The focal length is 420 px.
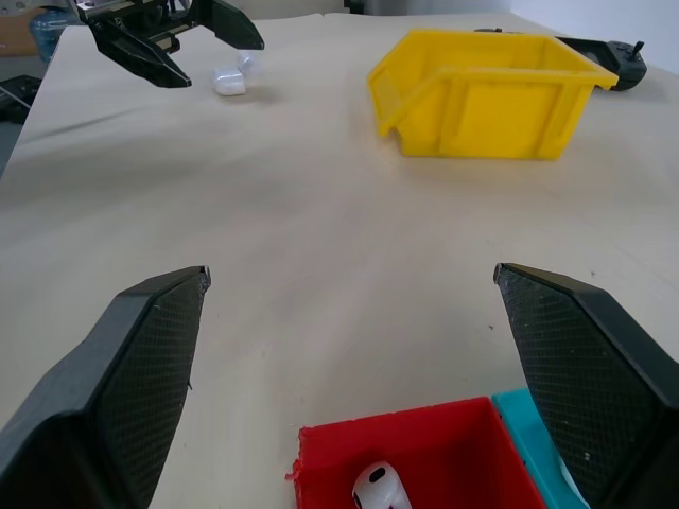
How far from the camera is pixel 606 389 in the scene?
65 millimetres

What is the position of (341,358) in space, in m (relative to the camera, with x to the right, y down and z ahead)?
(0.003, 0.050, 0.201)

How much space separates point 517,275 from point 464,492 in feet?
0.327

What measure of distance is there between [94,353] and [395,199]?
0.259 m

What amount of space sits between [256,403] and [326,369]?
0.036 metres

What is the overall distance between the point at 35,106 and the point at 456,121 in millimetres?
388

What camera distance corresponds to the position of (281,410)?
17.9 cm

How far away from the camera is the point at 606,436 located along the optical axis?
0.213 feet

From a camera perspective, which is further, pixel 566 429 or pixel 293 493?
pixel 293 493

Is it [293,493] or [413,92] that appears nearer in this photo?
[293,493]

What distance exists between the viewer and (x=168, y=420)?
0.075 metres

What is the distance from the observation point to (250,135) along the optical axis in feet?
1.205

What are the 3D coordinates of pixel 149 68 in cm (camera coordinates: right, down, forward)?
(-13.9, -13.9, 31.0)

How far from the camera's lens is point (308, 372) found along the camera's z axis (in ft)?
0.638

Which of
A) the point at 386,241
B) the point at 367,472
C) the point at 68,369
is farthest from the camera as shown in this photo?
the point at 386,241

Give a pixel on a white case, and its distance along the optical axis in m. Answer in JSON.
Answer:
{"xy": [228, 80], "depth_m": 0.419}

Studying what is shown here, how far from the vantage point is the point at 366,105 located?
42.9 cm

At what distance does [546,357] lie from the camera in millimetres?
81
